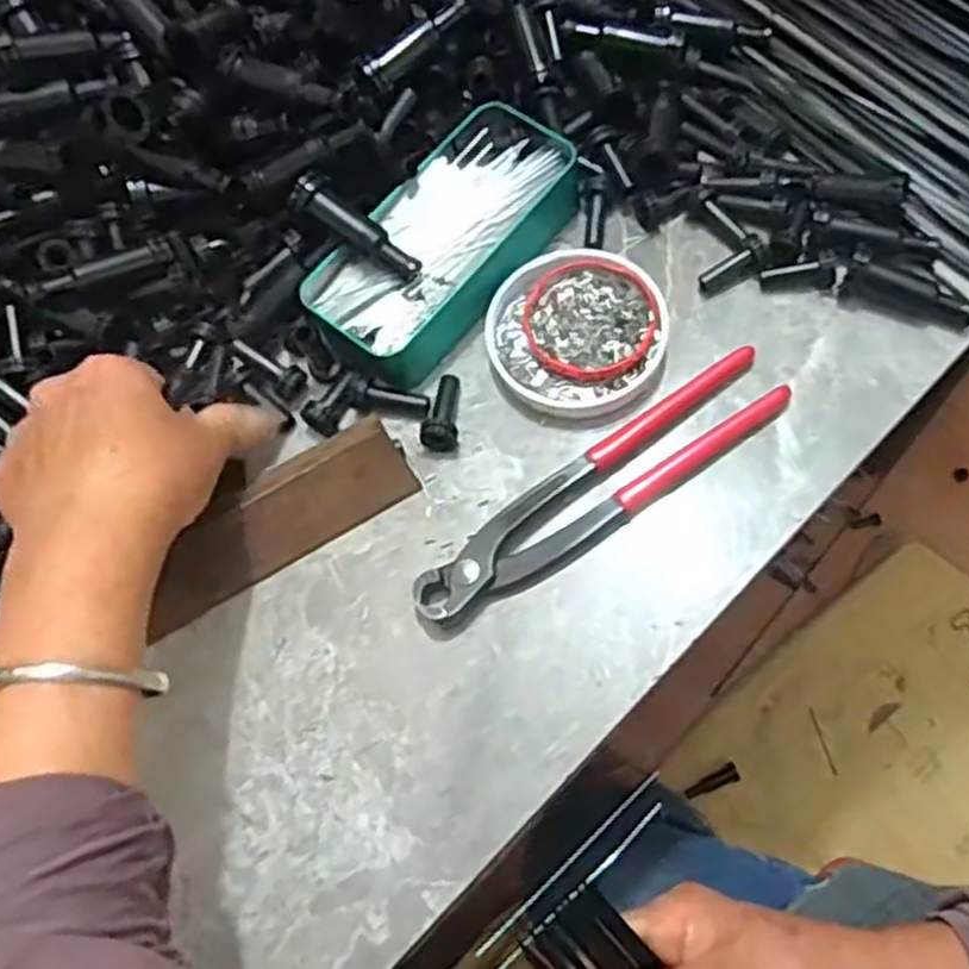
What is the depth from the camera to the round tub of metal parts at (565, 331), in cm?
43.5
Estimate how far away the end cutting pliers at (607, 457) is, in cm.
40.4
